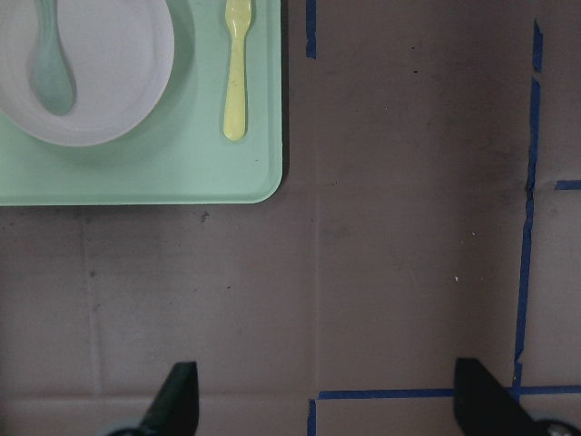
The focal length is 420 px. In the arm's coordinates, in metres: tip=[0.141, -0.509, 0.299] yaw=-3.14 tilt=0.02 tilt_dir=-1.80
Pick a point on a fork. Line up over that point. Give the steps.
Fork: at (237, 73)
Spot straight below the gripper: (303, 251)
Gap right in the picture ≈ -0.066 m
Gap up in the picture ≈ 0.186 m
Picture right, in the arm's axes = (cos(yaw), sin(yaw)) = (cos(-3.14), sin(-3.14)) = (-1.000, -0.002)
Picture up, in the arm's axes = (-sin(yaw), cos(yaw)) = (0.002, -1.000)
Move = gap right × picture right + gap up × picture up = -0.066 × (-1.000, -0.002) + 0.186 × (0.002, -1.000) = (0.066, -0.186) m
Goal = tip + move = (0.141, -0.509) + (0.066, -0.186) = (0.207, -0.695) m
Distance to move = √(0.066² + (-0.186)²) = 0.197 m
Lined up before moving (within 0.02 m)? 0.197 ≥ 0.02, so no
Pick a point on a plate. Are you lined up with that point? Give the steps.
Plate: at (109, 82)
Spot straight below the gripper: (303, 251)
Gap right in the picture ≈ -0.197 m
Gap up in the picture ≈ 0.179 m
Picture right, in the arm's axes = (cos(yaw), sin(yaw)) = (cos(-3.14), sin(-3.14)) = (-1.000, -0.002)
Picture up, in the arm's axes = (-sin(yaw), cos(yaw)) = (0.002, -1.000)
Move = gap right × picture right + gap up × picture up = -0.197 × (-1.000, -0.002) + 0.179 × (0.002, -1.000) = (0.197, -0.179) m
Goal = tip + move = (0.141, -0.509) + (0.197, -0.179) = (0.338, -0.688) m
Distance to move = √(0.197² + (-0.179)²) = 0.266 m
Lined up (within 0.02 m)? 0.266 ≥ 0.02, so no
